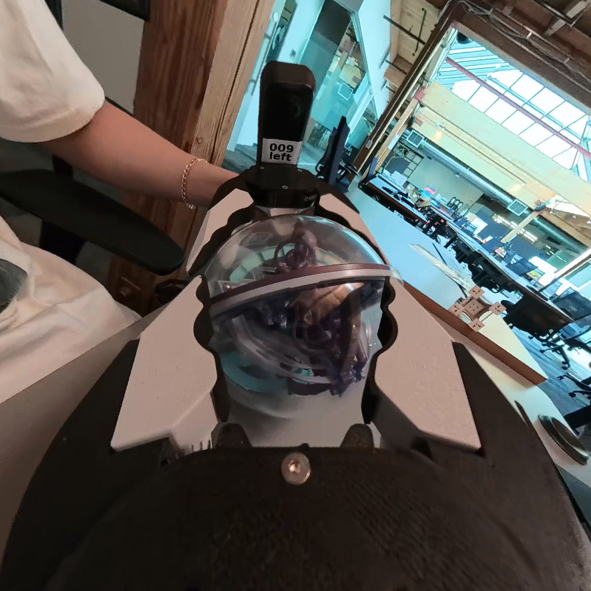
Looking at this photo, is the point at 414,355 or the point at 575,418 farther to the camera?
the point at 575,418

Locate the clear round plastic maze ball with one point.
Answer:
(294, 307)

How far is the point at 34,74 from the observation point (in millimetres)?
251

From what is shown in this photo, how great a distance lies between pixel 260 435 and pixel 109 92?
3645 mm

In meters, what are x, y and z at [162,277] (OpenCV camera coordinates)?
(-0.455, -0.061, 0.850)

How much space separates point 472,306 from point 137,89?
981mm

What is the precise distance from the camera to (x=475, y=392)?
69mm

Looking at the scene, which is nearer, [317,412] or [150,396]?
[150,396]

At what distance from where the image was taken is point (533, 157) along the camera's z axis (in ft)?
16.047

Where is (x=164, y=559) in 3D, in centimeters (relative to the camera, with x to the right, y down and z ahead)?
(-2.1, 4.1, 3.9)

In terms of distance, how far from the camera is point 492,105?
4.852m

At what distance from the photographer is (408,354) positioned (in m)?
0.080

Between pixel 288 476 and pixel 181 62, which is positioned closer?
pixel 288 476

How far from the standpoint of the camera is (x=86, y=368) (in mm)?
176

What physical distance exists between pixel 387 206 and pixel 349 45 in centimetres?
397.6

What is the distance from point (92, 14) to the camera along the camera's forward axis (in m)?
2.179

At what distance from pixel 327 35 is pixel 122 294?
5.614 m

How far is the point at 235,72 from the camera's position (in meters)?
0.596
